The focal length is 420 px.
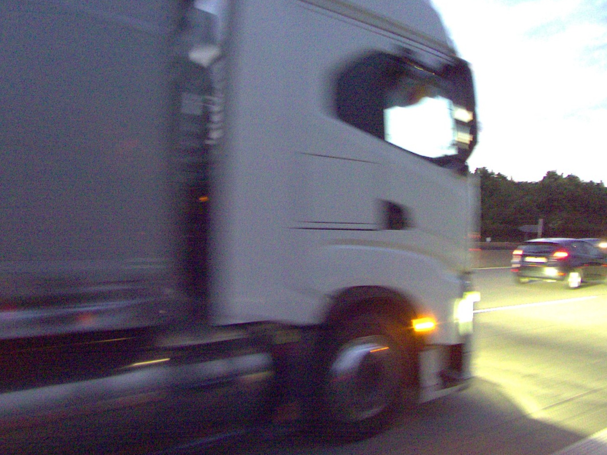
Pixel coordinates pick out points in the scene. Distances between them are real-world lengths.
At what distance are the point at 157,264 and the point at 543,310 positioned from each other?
8881 mm

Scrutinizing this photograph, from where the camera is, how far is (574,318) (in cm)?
811

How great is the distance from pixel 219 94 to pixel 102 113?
619mm

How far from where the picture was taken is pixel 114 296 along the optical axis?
205cm

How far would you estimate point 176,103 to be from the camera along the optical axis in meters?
2.23

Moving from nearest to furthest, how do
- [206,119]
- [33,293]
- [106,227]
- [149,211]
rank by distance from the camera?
1. [33,293]
2. [106,227]
3. [149,211]
4. [206,119]

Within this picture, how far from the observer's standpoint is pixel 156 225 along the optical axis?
218cm

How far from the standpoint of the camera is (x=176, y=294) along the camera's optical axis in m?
2.25

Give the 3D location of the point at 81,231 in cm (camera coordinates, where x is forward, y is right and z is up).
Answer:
(199, -107, -2)

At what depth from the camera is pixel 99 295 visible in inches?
78.8

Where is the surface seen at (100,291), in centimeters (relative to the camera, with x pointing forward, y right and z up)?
(202, -99, -30)

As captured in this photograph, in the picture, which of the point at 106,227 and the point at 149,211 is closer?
the point at 106,227

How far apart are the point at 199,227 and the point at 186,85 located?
73cm

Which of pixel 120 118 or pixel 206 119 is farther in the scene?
pixel 206 119

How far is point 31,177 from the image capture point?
1890mm

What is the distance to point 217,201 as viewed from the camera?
2.36m

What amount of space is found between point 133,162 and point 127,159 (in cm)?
3

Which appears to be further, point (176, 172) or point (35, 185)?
point (176, 172)

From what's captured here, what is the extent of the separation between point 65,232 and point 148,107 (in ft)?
2.37

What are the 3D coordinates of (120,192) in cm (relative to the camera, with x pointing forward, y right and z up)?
(210, -92, 17)

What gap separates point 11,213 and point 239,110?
4.09 feet

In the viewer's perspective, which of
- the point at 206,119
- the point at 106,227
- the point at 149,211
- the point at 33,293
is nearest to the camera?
the point at 33,293

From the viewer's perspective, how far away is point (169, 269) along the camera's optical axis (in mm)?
2223
